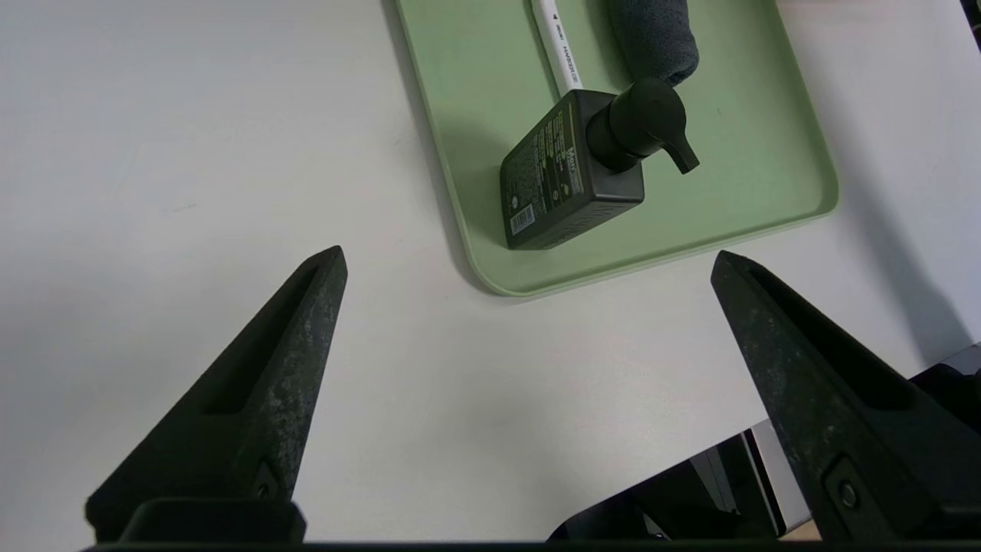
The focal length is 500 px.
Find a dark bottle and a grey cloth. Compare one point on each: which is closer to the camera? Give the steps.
Dark bottle: pixel (570, 167), depth ≈ 25.1 cm
Grey cloth: pixel (648, 21), depth ≈ 36.9 cm
Depths: 25.1 < 36.9
Closer: dark bottle
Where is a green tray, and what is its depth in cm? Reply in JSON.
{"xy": [761, 186], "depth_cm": 43.3}
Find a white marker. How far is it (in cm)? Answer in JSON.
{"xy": [563, 60], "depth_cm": 36.0}
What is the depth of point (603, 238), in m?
0.360
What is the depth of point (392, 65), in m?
0.330
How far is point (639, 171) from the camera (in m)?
0.249
